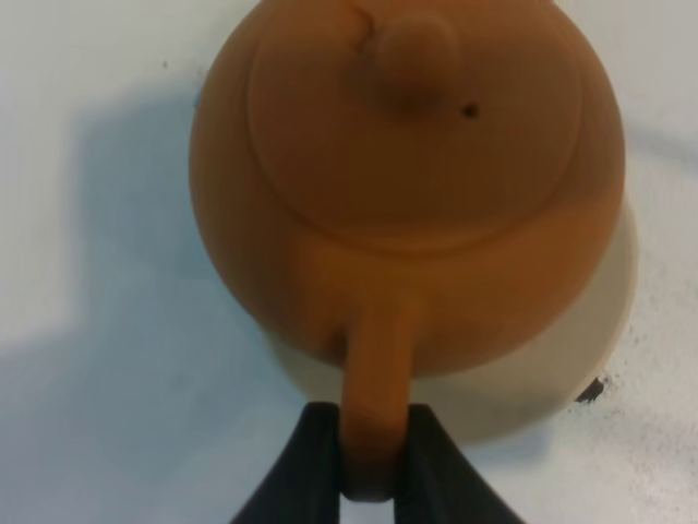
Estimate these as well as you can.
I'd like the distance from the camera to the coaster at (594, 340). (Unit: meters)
0.183 meters, roughly.
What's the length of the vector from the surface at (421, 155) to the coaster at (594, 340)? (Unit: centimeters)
Approximately 9.7 centimeters.
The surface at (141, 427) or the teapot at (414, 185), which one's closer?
The closer one is the teapot at (414, 185).
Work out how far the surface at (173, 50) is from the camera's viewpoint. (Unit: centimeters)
It's about 21.4 centimeters away.
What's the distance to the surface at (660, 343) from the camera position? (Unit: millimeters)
Roughly 193 millimeters from the viewpoint.
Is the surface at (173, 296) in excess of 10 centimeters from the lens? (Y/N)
Y
